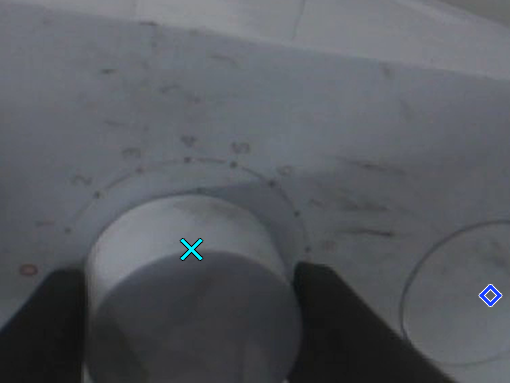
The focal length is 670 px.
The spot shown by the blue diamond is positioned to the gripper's right.
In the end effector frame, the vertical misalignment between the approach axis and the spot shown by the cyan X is 2.0 cm up.
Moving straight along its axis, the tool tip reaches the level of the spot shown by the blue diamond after 1.7 cm.
